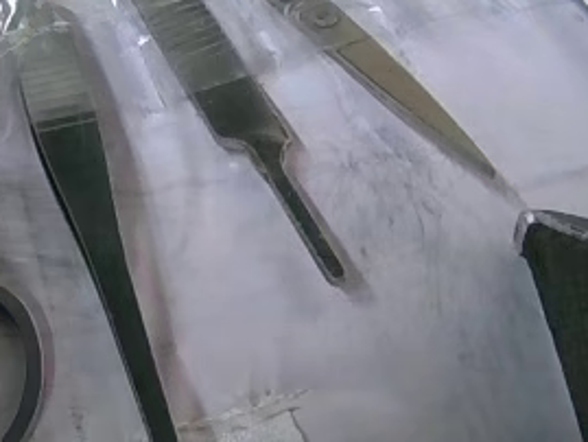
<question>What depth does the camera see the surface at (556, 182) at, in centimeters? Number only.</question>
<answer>11.6</answer>
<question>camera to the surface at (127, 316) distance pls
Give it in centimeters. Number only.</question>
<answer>9.8</answer>
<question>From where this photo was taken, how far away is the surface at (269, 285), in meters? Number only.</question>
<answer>0.104</answer>
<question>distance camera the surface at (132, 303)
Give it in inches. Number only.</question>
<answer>3.9</answer>
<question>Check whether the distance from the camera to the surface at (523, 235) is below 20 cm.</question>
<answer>yes</answer>
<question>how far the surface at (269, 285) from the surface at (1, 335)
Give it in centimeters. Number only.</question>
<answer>3.2</answer>
